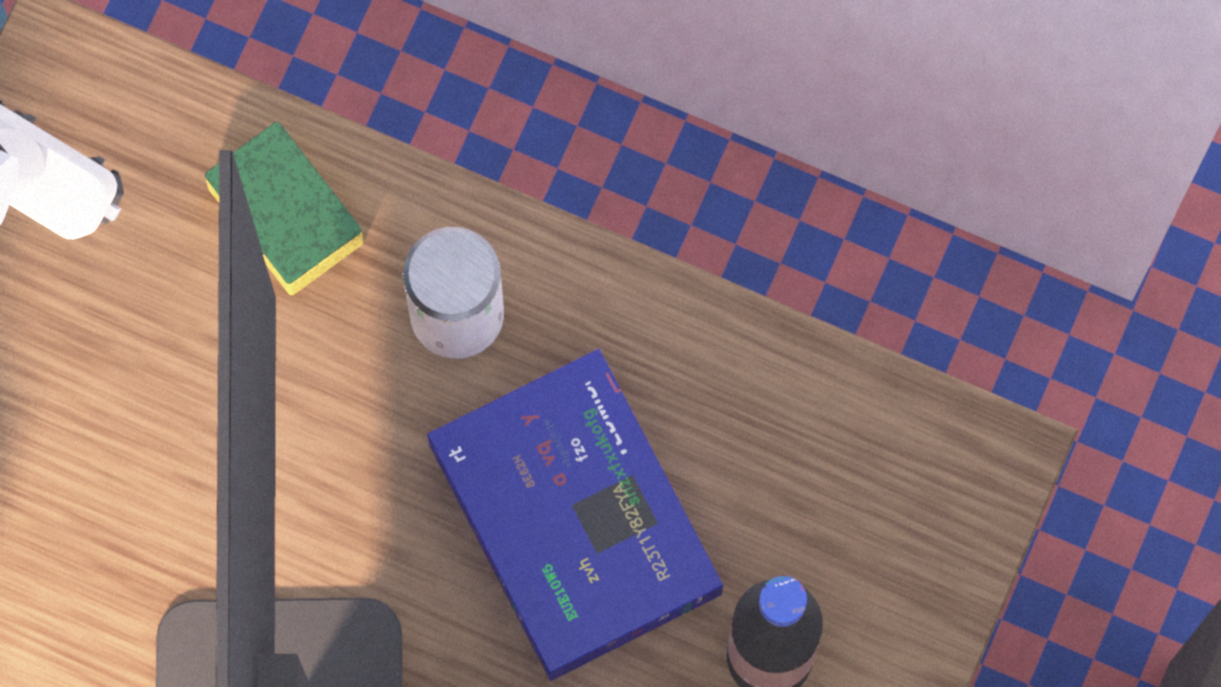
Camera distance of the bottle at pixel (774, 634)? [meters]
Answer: 2.88
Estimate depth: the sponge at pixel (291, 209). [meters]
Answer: 3.10
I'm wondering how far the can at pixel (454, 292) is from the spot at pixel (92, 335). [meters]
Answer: 0.29
